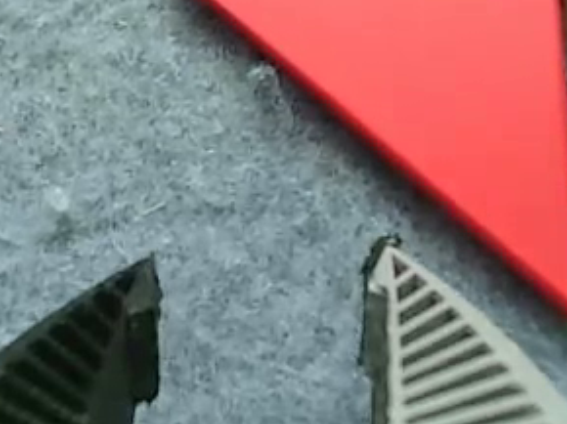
depth of the spot at (358, 331)
I need it in mm. Digits only.
=> 153
From the camera's viewpoint, is the spot at (149, 83) closer in than the spot at (151, 307)? True or false?
=> false
distance camera the red triangle near (421, 59)
I need it in mm. Digits only.
=> 148
What's the distance between the red triangle near (421, 59) and the spot at (409, 204) (mm)? Digits only.
=> 25
Please tell me the depth of the spot at (10, 319) as seen from the camera. I need it in mm. Digits only.
=> 161
Please report the distance between the lens and the spot at (409, 204). I need it in mm. Digits only.
=> 154
